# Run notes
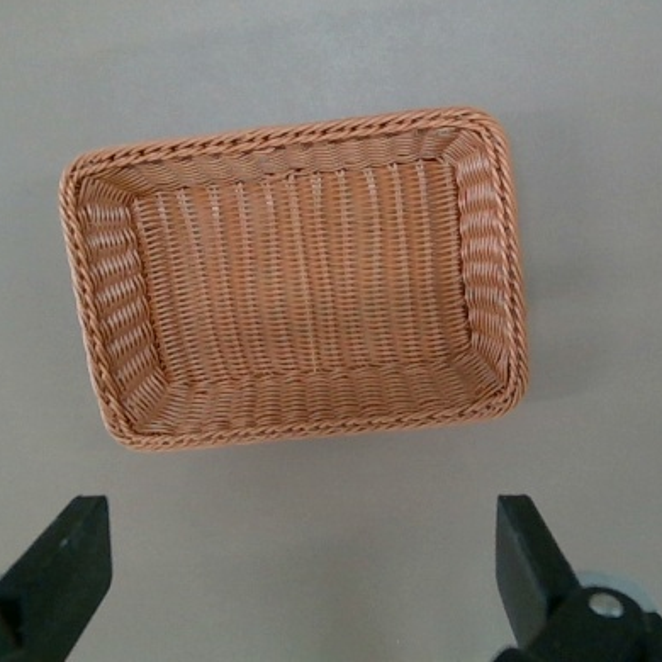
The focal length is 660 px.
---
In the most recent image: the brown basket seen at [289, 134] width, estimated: 241 mm
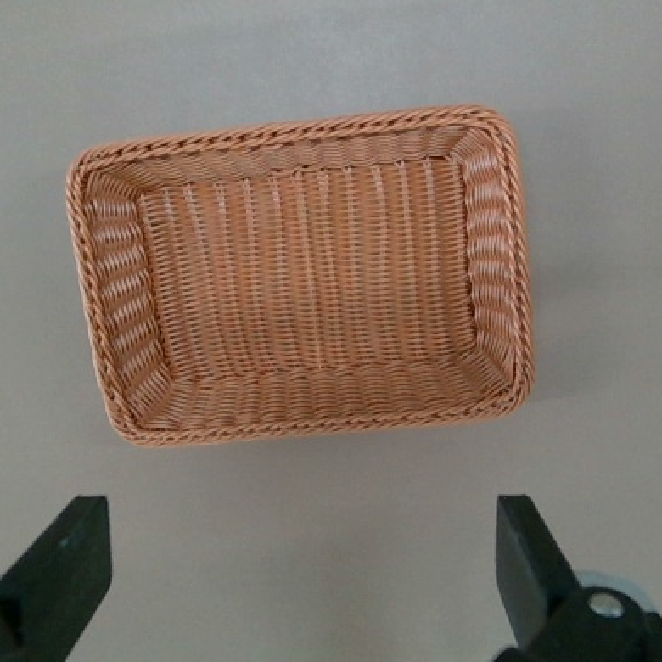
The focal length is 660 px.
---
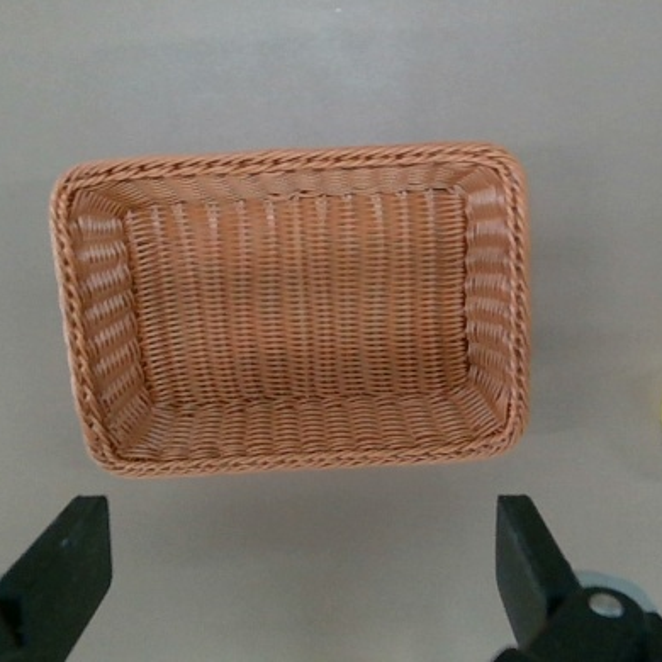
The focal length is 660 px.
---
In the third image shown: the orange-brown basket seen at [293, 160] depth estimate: 468 mm
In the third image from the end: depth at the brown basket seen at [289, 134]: 491 mm
